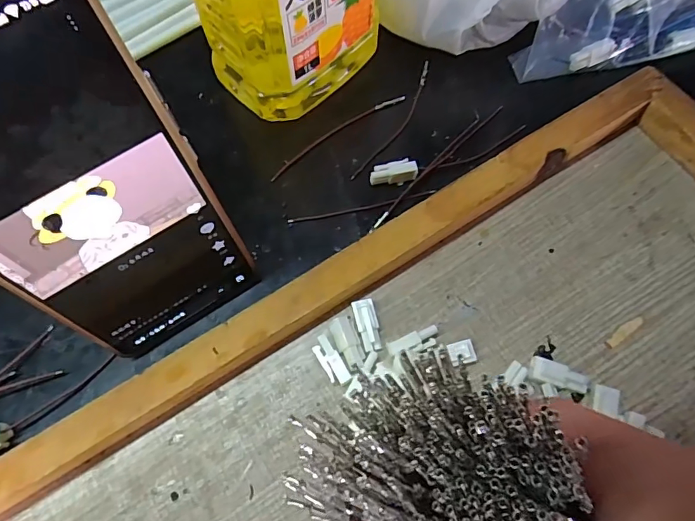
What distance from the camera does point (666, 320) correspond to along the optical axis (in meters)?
0.24

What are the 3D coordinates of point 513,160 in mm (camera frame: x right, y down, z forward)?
(85, -51, 252)

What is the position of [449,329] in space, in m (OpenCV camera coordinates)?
(0.050, 0.034, 0.239)

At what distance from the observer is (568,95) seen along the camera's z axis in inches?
12.30

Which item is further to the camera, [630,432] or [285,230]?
[285,230]

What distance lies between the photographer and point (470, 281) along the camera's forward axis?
24.9 centimetres

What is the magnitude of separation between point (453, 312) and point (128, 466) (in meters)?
0.17

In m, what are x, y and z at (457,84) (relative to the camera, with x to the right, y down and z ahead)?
(0.068, -0.109, 0.302)

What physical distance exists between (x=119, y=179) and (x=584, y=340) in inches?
8.48

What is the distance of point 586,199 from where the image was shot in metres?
0.27

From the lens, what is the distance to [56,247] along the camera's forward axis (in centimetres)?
16.7

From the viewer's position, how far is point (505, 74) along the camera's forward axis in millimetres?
303

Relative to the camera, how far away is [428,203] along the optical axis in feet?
0.80

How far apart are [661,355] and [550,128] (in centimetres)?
12.4

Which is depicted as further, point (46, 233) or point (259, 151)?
point (259, 151)

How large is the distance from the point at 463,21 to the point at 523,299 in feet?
0.53

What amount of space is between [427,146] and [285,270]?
0.363ft

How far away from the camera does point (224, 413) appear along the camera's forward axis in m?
0.23

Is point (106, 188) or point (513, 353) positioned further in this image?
point (513, 353)

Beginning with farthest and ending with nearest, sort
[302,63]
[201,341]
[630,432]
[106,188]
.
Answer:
[302,63], [201,341], [106,188], [630,432]

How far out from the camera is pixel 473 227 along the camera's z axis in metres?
0.26

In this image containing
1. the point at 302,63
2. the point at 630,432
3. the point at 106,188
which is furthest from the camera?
the point at 302,63

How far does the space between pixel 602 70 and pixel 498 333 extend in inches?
7.34
